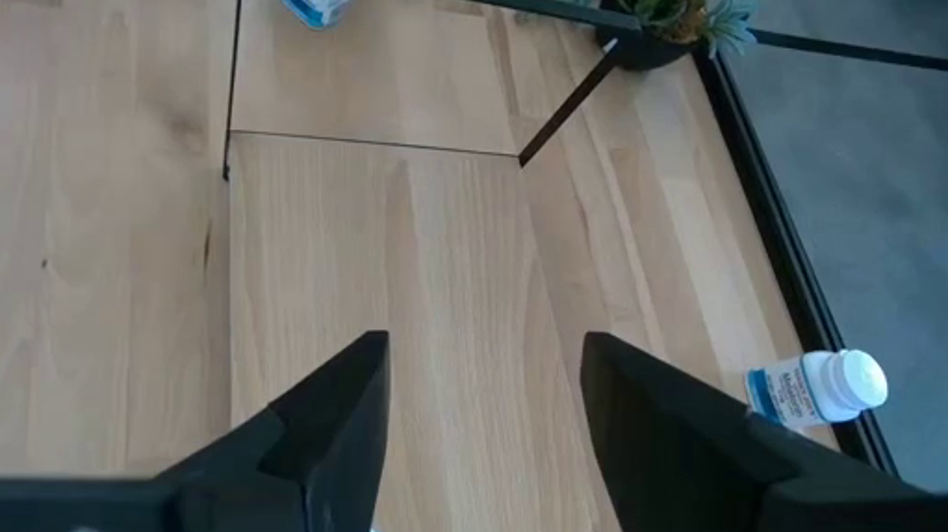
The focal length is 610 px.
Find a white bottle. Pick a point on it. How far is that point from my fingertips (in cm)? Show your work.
Where the fingertips would meet: at (485, 369), depth ≈ 10.9 cm
White bottle: at (820, 388), depth ≈ 42.1 cm
Forward = object depth − fingertip depth = 42.1 − 10.9 = 31.2 cm
Right of the fingertips ≈ 26.6 cm
Down from the fingertips ≈ 6.7 cm
Total distance = √(forward² + right² + down²) = √(31.2² + 26.6² + 6.7²) = 41.5 cm
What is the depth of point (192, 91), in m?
0.418
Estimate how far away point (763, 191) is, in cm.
55.7
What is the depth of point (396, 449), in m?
0.323
